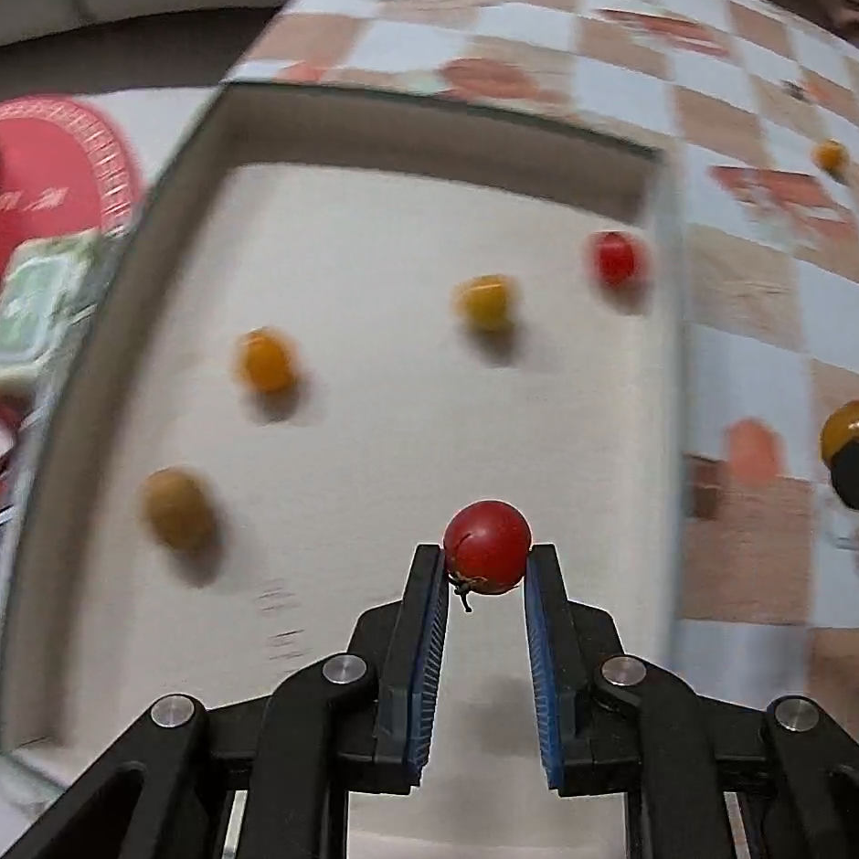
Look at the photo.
Operator: Set the gripper width for the red cherry tomato at pixel <489, 536>: how wide is it?
Robot: ~0.018 meters
Operator: Using depth, how far is the white tray at pixel <332, 219> from the red cherry tomato at pixel <489, 536>?
Robot: ~0.170 meters
Operator: As seen in the photo, which lies farther from the camera: the white tray at pixel <332, 219> or the red cherry tomato at pixel <489, 536>?
Robot: The white tray
